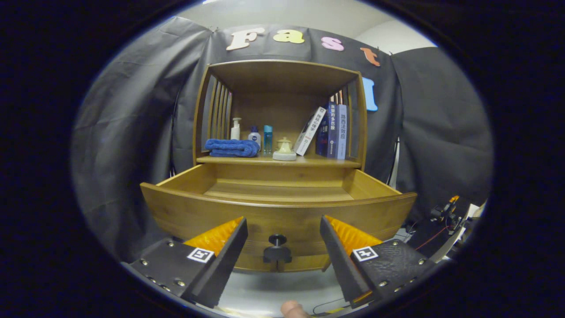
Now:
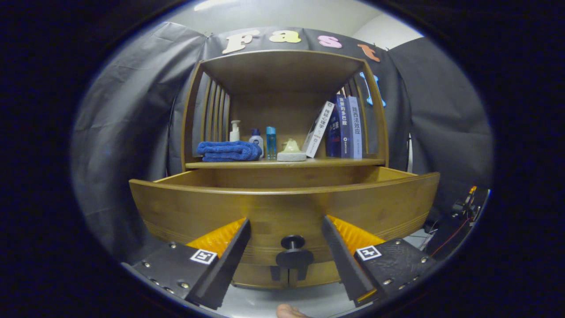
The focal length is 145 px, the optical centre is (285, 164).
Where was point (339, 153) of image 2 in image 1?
[325, 153]
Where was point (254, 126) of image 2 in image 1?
[253, 123]
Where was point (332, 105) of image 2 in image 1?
[323, 110]
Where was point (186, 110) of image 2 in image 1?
[196, 110]
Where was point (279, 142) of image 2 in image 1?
[274, 140]
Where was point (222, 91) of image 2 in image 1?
[226, 90]
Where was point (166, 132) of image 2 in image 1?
[170, 124]
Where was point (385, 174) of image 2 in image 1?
[361, 177]
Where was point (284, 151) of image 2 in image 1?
[279, 152]
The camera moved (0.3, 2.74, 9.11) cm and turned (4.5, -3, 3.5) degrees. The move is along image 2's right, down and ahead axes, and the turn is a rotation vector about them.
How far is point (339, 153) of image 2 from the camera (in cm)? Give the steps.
In image 1: (325, 153)
Lens distortion: small
With the camera's turn undone = (325, 153) rotated by (-4.5, 3, -3.5) degrees = (333, 162)
Parallax in y = 162 - 153 = 9 px, too small to triangulate
Estimated depth ≈ 49.7 cm
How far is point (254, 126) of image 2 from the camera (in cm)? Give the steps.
In image 1: (253, 123)
Lens distortion: too large to triangulate
Estimated depth ≈ 65.5 cm
